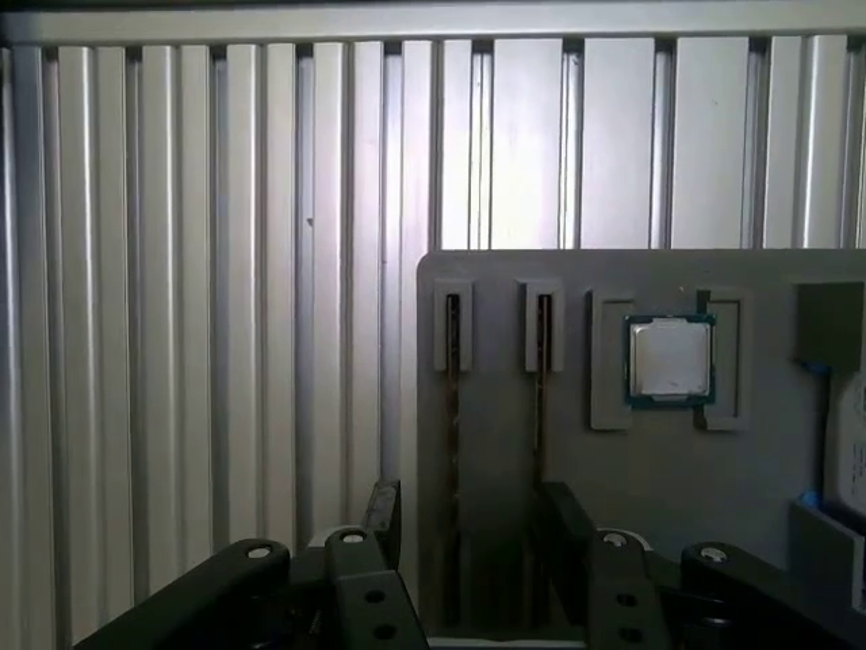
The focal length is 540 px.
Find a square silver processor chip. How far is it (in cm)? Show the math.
Position in the image: (669, 348)
Opposite edges: (670, 317), (670, 401)
Size in the image = 401 − 317 = 84 px
Real size ≈ 3.4 cm
Distance = focal length × real size ÷ size in the image = 540 × 3.4 ÷ 84 = 21.9 cm
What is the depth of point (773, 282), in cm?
22.2
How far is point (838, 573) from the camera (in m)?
0.20
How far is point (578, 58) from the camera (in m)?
0.23
